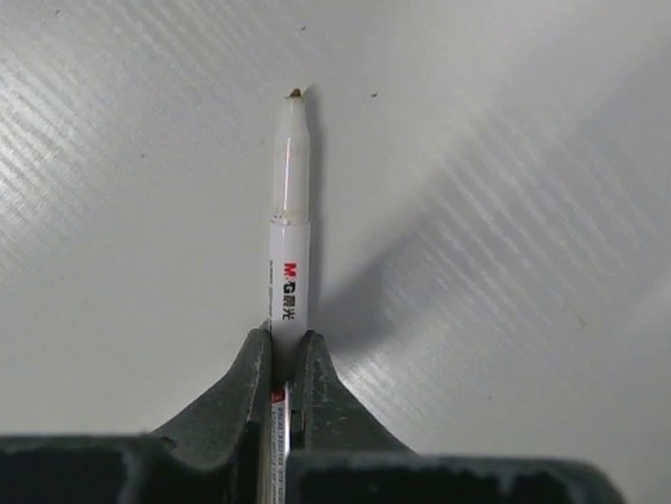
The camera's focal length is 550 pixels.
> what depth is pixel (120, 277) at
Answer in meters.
0.142m
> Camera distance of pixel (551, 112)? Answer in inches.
5.4in
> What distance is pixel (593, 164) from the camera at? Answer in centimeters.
14.1cm
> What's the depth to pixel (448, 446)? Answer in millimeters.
164mm
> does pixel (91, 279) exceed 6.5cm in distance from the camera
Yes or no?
Yes
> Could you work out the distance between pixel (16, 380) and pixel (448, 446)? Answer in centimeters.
12.8cm
